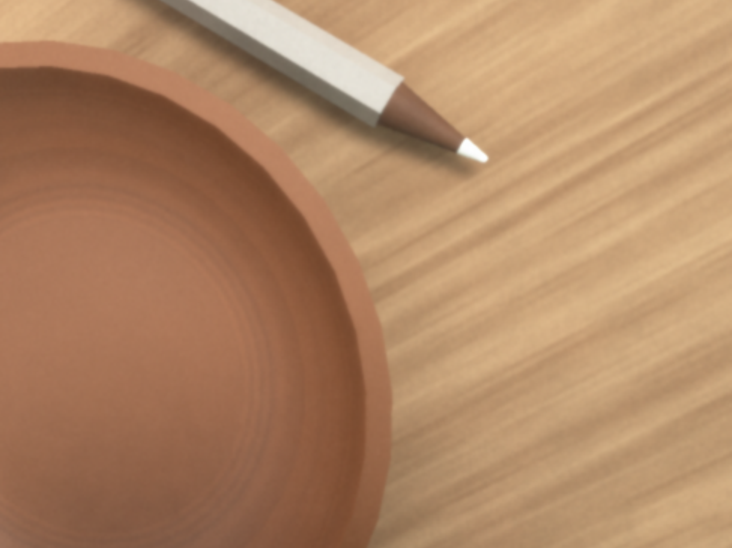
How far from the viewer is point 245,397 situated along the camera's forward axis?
0.369ft

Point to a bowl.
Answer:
[65,362]

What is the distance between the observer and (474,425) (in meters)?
0.114

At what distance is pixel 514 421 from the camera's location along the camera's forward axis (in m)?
0.114

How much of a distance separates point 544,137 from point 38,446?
3.32 inches

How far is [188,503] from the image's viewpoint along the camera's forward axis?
11.5 cm

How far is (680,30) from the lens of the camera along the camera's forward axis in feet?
0.352

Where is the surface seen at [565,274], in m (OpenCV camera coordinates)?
(0.026, 0.000, 0.111)

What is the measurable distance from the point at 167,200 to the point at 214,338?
0.067ft

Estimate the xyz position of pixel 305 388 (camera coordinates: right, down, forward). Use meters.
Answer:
(-0.008, 0.015, 0.107)

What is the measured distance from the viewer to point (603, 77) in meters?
0.108

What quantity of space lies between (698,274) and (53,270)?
0.287 feet

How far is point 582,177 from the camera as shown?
0.360 feet

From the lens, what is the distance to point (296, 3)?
11.1cm
